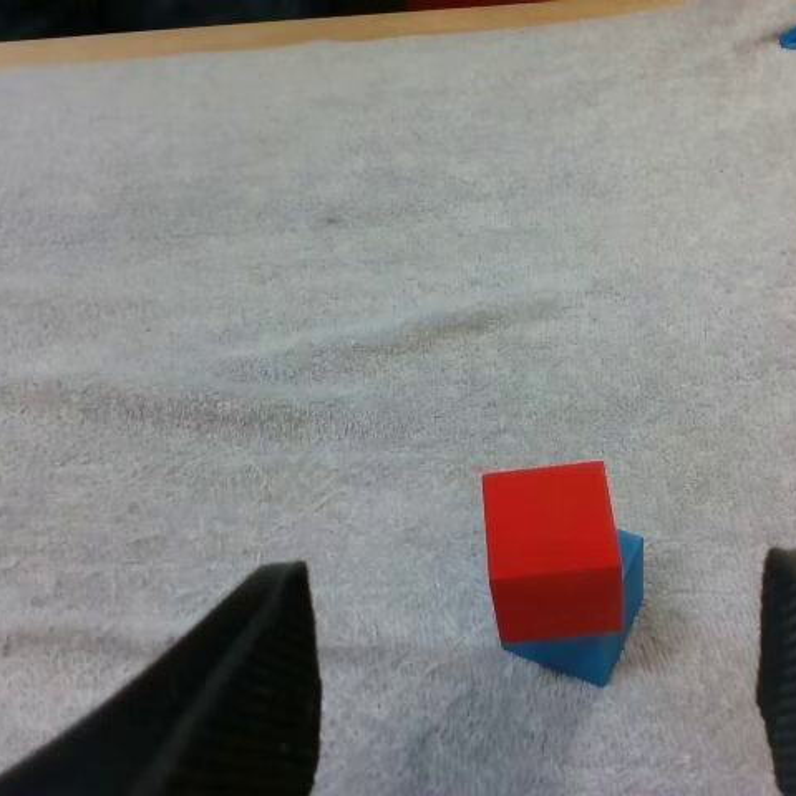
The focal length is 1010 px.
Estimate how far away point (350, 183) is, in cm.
55.8
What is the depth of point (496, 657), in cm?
35.7
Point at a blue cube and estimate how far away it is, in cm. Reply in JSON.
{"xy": [587, 659], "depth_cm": 33.4}
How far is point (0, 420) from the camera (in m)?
0.459
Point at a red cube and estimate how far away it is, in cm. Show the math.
Position in the image: (554, 559)
Opposite edges: (544, 468), (561, 636)
Apparent size = sqrt((561 - 544)^2 + (636 - 468)^2) = 169 px
Real size: about 5.3 cm
Depth = focal length * real size / apparent size = 1010 * 5.3 / 169 = 31.7 cm
